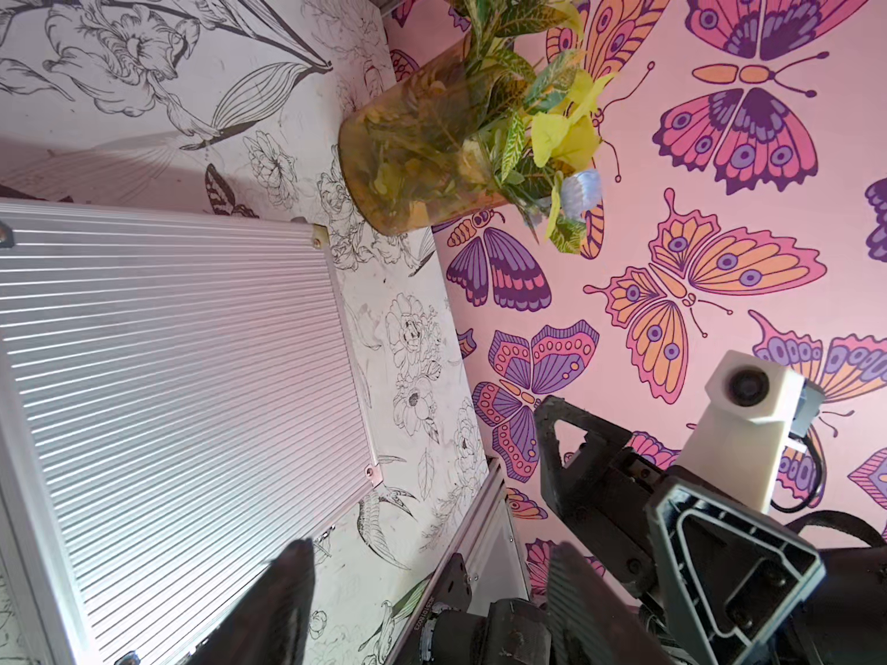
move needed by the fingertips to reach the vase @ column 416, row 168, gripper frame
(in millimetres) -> left: 19, up: 56, forward: 374
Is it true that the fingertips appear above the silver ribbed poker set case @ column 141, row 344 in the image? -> no
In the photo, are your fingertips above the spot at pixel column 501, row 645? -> yes
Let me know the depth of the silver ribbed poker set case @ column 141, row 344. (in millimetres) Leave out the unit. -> 196
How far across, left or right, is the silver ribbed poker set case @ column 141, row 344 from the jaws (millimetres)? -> left: 148
